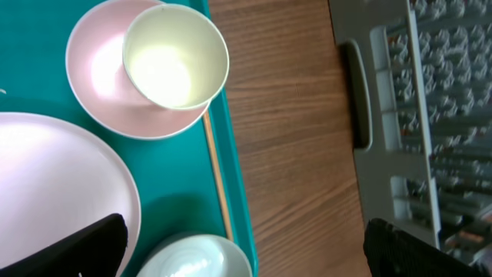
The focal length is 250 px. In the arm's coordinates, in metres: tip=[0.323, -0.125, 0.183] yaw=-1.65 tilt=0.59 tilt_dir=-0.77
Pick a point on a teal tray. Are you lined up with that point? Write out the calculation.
Teal tray: at (167, 162)
Going straight down, the gripper lands at: (176, 168)
Offset right in the picture ≈ -0.009 m
Offset up in the picture ≈ 0.006 m
Picture right, in the arm's axes = (cos(yaw), sin(yaw)) = (cos(-1.65), sin(-1.65)) = (-0.079, -0.997)
Picture up, in the arm's axes = (-sin(yaw), cos(yaw)) = (0.997, -0.079)
Move = offset right * picture right + offset up * picture up = -0.009 * (-0.079, -0.997) + 0.006 * (0.997, -0.079) = (0.007, 0.008) m
New position = tip + move = (0.323, -0.125) + (0.007, 0.008) = (0.330, -0.117) m
Distance to move = sqrt(0.007^2 + 0.008^2) = 0.011 m
Lined up (within 0.02 m)? 0.011 < 0.02, so yes
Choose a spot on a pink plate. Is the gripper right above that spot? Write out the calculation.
Pink plate: at (111, 100)
Going straight down, the gripper lands at: (176, 168)
Offset right in the picture ≈ -0.060 m
Offset up in the picture ≈ 0.066 m
Picture right, in the arm's axes = (cos(yaw), sin(yaw)) = (cos(-1.65), sin(-1.65)) = (-0.079, -0.997)
Picture up, in the arm's axes = (-sin(yaw), cos(yaw)) = (0.997, -0.079)
Move = offset right * picture right + offset up * picture up = -0.060 * (-0.079, -0.997) + 0.066 * (0.997, -0.079) = (0.071, 0.055) m
New position = tip + move = (0.323, -0.125) + (0.071, 0.055) = (0.394, -0.070) m
Distance to move = sqrt(0.071^2 + 0.055^2) = 0.090 m
Lined up (within 0.02 m)? 0.090 >= 0.02, so no
